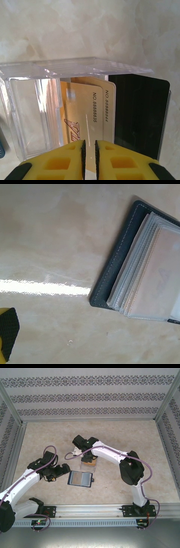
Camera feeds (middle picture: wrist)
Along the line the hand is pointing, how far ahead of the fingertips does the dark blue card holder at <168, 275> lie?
9.7 centimetres
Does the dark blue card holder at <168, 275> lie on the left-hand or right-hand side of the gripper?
right
